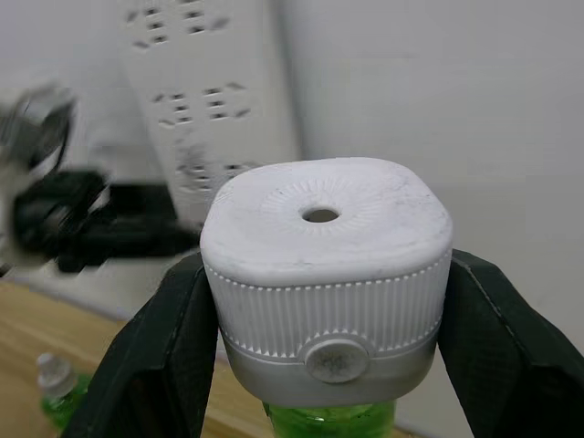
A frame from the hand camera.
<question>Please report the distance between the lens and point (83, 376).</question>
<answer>about 368 millimeters</answer>
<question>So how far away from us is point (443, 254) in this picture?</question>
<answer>about 69 millimeters</answer>
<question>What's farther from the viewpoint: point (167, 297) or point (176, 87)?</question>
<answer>point (176, 87)</answer>
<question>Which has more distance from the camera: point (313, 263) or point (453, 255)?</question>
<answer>point (453, 255)</answer>
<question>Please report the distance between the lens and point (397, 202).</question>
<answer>about 84 millimeters</answer>
